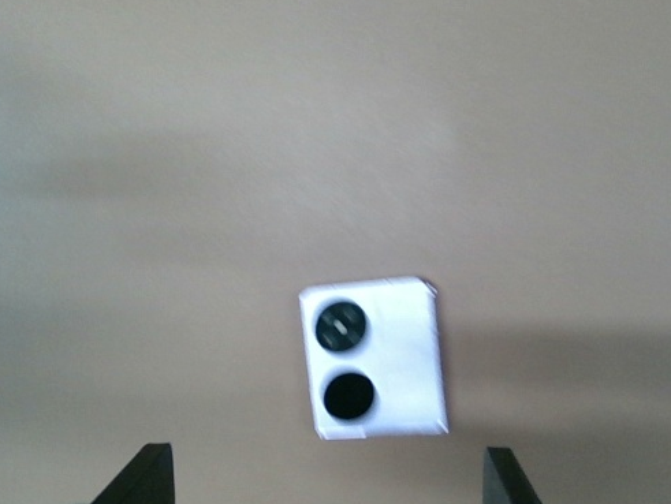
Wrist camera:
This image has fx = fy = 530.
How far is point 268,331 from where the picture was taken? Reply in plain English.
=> Estimated at 32.5 centimeters.
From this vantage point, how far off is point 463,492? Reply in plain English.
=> Somewhere near 30.0 centimeters.
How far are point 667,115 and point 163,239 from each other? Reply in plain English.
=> Best guess: 30.0 centimeters.
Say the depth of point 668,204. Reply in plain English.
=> It's 27.3 centimeters away.
